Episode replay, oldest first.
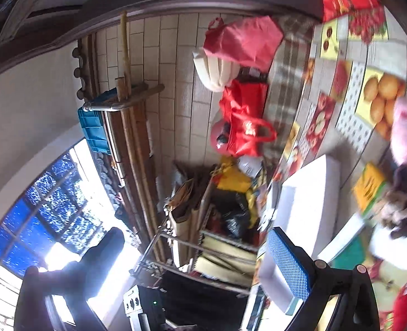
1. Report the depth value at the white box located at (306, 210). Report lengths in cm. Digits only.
34.9
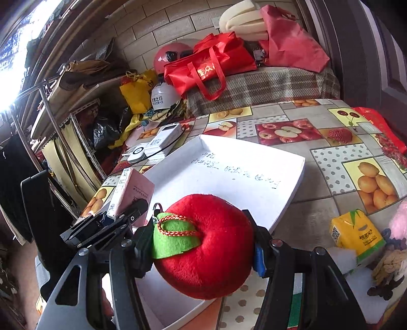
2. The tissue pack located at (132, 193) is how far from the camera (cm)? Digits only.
18.8
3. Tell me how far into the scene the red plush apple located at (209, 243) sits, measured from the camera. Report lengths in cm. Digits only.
7.7
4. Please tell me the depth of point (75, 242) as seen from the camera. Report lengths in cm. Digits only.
12.4
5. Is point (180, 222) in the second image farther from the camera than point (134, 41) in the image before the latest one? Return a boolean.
False
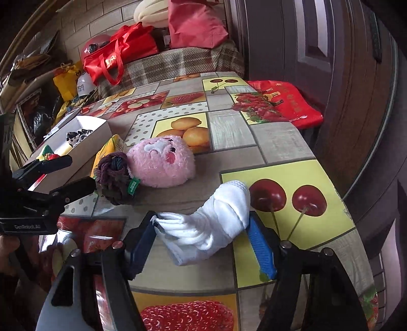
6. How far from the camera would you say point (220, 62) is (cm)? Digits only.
53.9
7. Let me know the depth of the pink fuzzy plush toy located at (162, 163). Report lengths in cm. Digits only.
14.3
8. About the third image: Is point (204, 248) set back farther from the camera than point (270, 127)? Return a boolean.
False
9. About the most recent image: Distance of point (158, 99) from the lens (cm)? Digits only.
37.5
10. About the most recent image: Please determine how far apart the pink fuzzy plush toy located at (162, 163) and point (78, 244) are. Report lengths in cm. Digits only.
13.9
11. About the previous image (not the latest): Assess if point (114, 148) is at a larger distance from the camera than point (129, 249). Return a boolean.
True
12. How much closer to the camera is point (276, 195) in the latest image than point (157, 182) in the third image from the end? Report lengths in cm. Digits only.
167.6
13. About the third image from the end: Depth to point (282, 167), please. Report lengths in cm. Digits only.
68.0
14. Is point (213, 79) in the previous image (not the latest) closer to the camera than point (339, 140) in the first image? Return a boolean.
False
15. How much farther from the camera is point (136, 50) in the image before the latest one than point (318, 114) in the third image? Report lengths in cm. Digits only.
40.3
